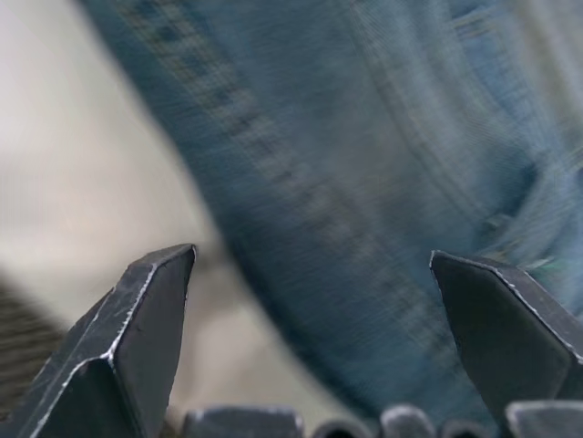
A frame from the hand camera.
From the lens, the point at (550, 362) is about 6.3 centimeters away.
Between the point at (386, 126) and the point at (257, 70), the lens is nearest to the point at (257, 70).
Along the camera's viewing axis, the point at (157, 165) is 9.8 centimeters out.
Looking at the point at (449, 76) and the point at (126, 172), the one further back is the point at (449, 76).
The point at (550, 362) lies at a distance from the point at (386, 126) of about 8.6 centimeters.
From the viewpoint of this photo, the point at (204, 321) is 10.6 centimeters away.
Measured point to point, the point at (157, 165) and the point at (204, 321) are 4.7 centimeters apart.
